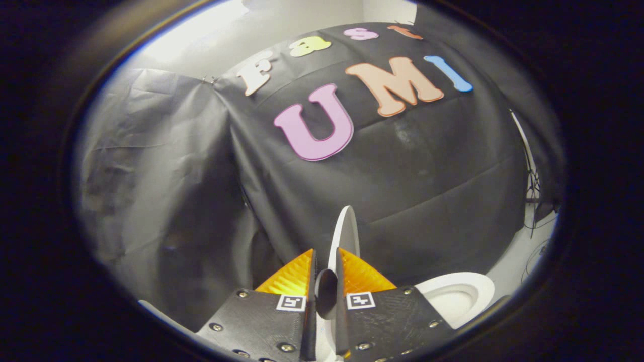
Q1. Checking: how far is the spot at pixel (258, 148) from the spot at pixel (321, 143) in cm? Number only.
A1. 31.3

Q2. Checking: how far is the spot at pixel (461, 173) from the spot at pixel (260, 76) in cm? Number only.
A2. 108.5

Q3. Checking: how far is the spot at pixel (459, 225) from the spot at pixel (445, 243) in cm? Number only.
A3. 9.9

Q4. From where the camera is, is the spot at pixel (260, 76) the more distant one compared to the spot at pixel (445, 243)? Return a boolean.
A4. true

Q5. Depth estimate for the spot at pixel (321, 143), please. (Unit: cm) Number only.
A5. 63.6

